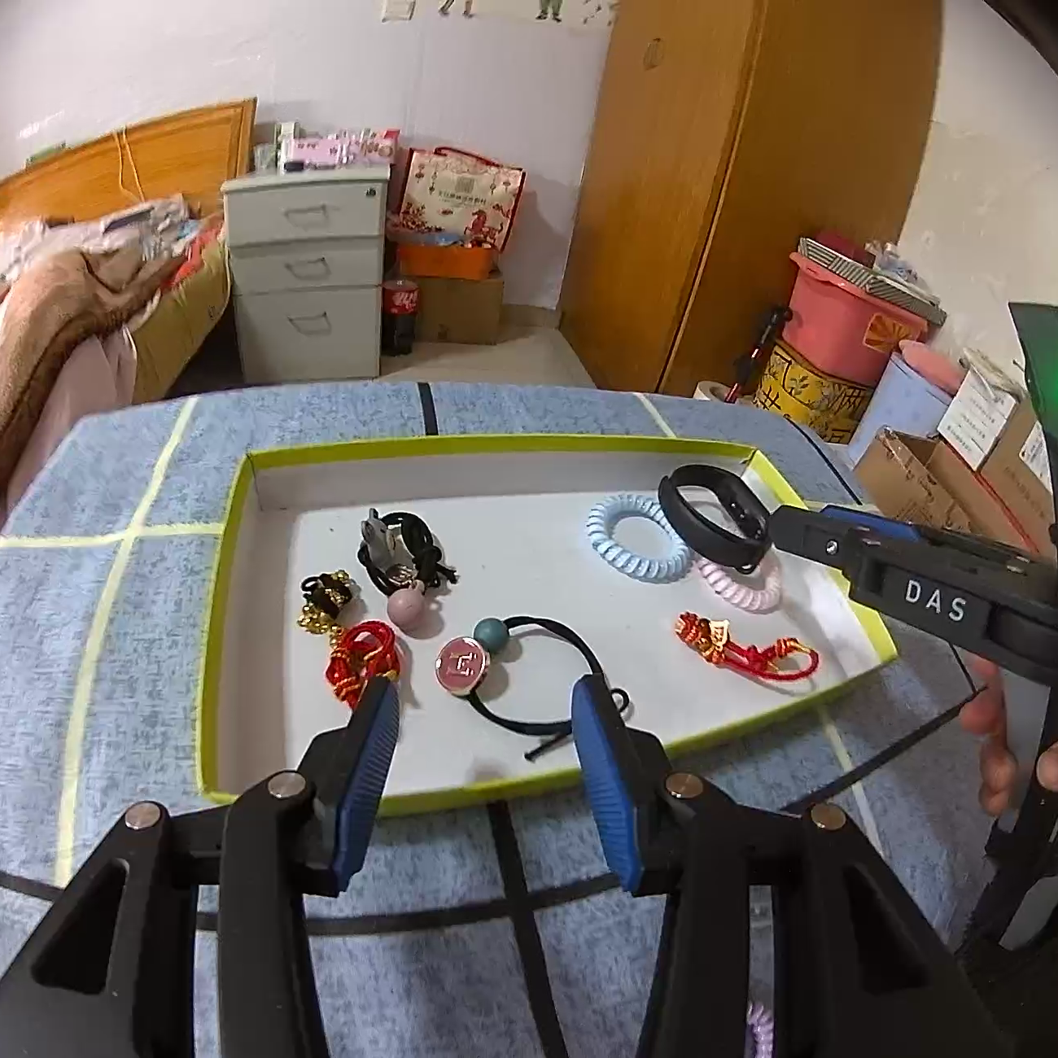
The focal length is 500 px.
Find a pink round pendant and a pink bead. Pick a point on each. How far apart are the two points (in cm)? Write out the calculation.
Pink round pendant: at (460, 662), depth ≈ 17.1 cm
Pink bead: at (406, 604), depth ≈ 18.0 cm
Gap in the image plane ≈ 2.8 cm
Depth gap = 18.0 - 17.1 = 0.9 cm
Distance = √(gap in the image plane² + depth gap²) = √(2.8² + 0.9²) = 2.9 cm
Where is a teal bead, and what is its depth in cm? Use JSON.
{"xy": [491, 633], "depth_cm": 17.8}
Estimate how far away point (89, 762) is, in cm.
12.8
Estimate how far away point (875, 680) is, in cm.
19.4
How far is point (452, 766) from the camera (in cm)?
15.4
